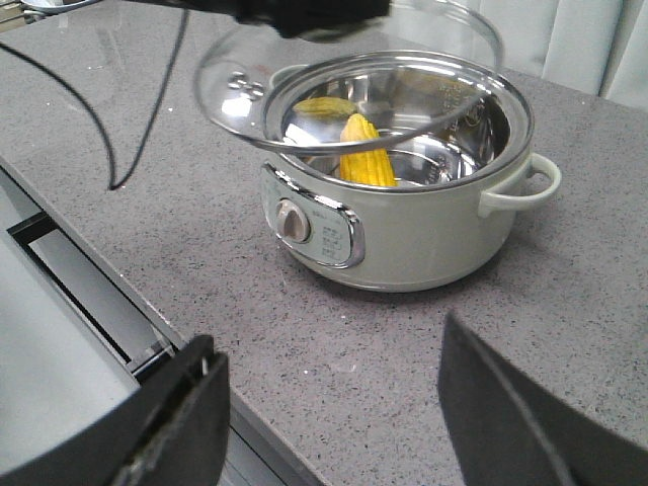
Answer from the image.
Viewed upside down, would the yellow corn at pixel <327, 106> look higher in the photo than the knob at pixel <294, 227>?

no

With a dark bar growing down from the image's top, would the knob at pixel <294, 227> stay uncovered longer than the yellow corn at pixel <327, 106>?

yes

